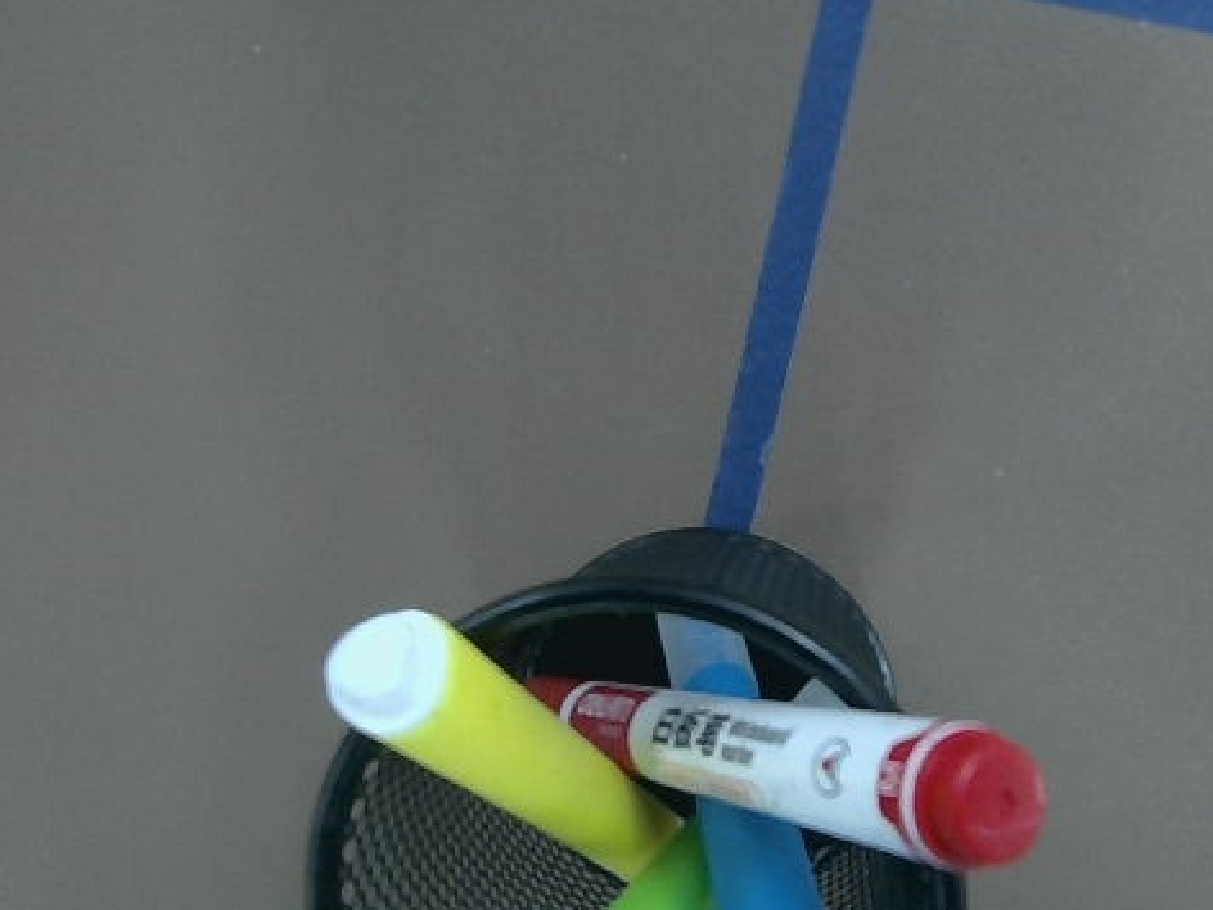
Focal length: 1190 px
[INFO] estimated width of the red cap @ (980, 795) (inches): 0.5
